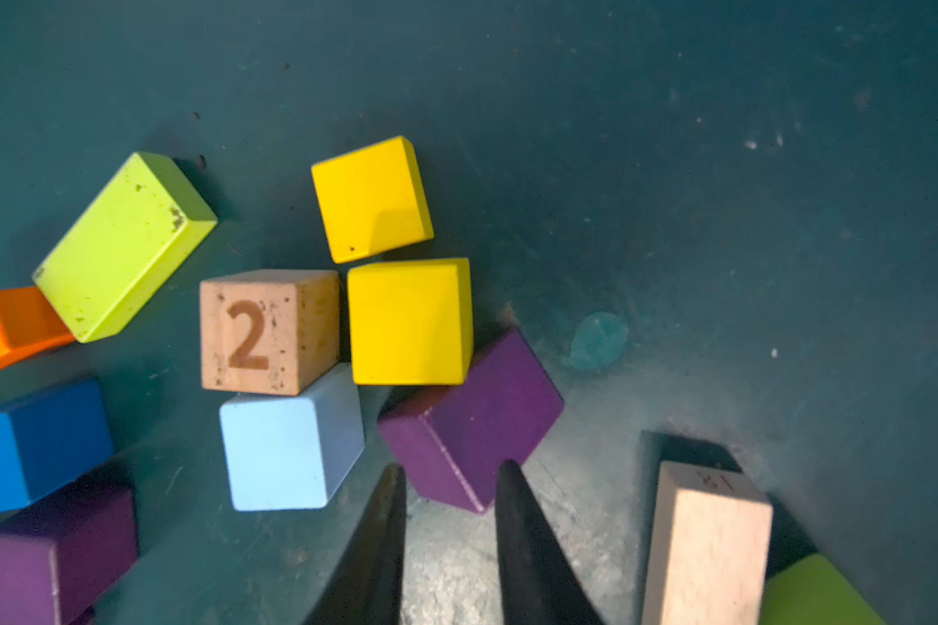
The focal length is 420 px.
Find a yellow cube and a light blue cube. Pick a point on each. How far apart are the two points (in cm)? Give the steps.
Yellow cube: at (369, 183), depth ≈ 12.3 cm
Light blue cube: at (290, 439), depth ≈ 11.5 cm
Offset across the image ≈ 7.0 cm
Depth offset = 12.3 − 11.5 = 0.8 cm
Distance = √(offset across the image² + depth offset²) = √(7.0² + 0.8²) = 7.0 cm
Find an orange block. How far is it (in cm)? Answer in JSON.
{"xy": [9, 325], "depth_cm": 13.2}
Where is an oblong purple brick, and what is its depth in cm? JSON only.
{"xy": [58, 553], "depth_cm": 13.5}
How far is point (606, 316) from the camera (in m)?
0.130
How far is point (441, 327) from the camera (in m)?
0.108
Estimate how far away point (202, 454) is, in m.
0.154
